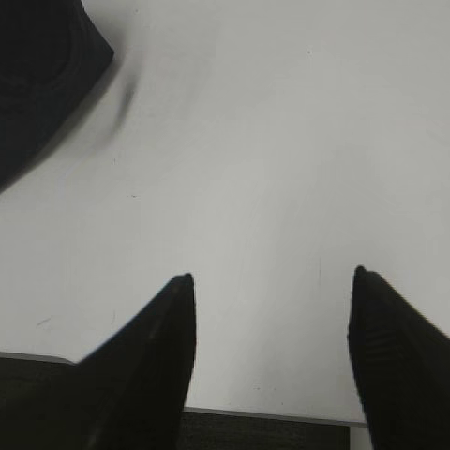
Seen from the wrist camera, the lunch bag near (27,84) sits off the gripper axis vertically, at 1.0 centimeters up.
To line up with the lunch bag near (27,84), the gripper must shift left.
